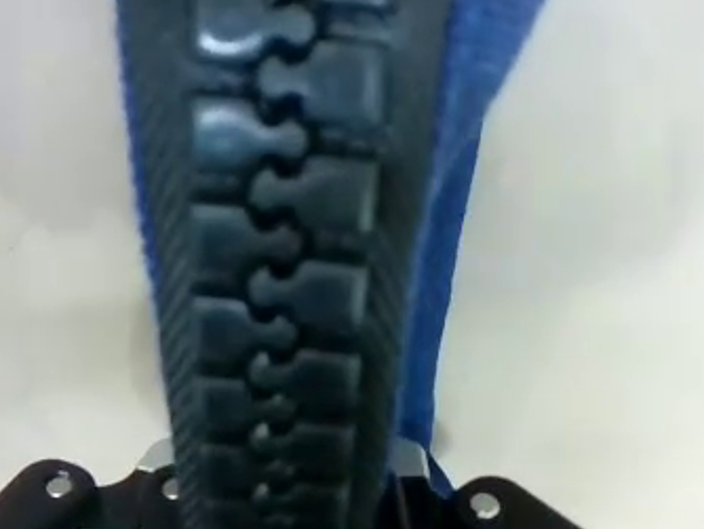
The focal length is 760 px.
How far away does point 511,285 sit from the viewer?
17.7 centimetres

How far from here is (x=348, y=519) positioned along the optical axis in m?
0.076

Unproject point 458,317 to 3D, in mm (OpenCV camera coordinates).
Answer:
(26, 13, 180)

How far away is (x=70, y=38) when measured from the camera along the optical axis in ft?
0.443

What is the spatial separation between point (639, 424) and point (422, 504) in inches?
5.10

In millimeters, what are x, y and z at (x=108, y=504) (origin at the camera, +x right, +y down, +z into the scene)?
(-36, 38, 108)

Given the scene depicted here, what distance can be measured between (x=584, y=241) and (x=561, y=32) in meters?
0.051

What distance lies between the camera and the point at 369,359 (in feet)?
0.211

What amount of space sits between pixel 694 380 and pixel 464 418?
70 millimetres

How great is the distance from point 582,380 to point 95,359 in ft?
0.412

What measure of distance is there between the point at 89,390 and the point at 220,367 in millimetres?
129

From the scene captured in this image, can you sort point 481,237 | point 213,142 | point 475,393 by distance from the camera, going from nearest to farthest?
1. point 213,142
2. point 481,237
3. point 475,393

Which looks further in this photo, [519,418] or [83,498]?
[519,418]

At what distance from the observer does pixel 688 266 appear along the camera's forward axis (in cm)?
18.2

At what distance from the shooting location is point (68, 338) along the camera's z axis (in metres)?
0.170

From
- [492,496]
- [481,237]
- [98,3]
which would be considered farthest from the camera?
[481,237]

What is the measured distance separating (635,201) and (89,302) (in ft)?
0.423

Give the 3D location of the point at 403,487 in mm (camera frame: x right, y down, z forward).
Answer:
(8, 31, 104)

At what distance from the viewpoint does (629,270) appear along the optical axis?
179 mm

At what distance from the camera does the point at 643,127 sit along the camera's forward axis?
16.0cm

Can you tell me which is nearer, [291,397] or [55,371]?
[291,397]

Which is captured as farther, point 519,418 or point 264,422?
point 519,418

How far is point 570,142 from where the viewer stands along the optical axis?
0.160 m
